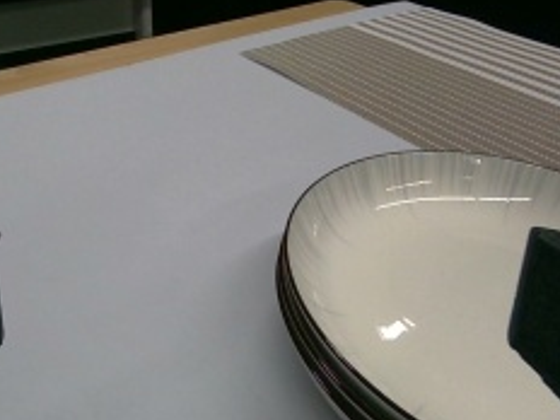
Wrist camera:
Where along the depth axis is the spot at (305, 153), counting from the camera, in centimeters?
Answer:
36.3 centimeters
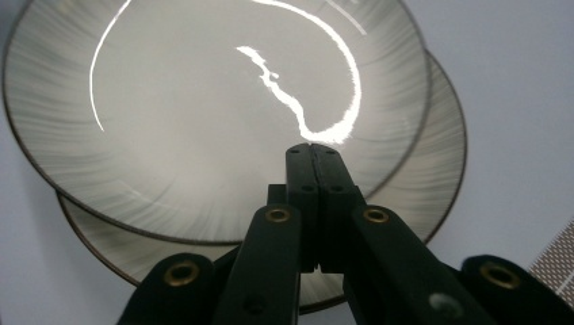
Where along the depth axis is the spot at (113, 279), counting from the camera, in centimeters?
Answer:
12.1 centimeters
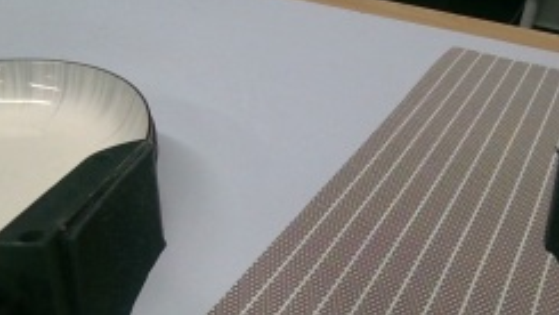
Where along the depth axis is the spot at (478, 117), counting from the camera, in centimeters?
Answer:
31.0 centimeters
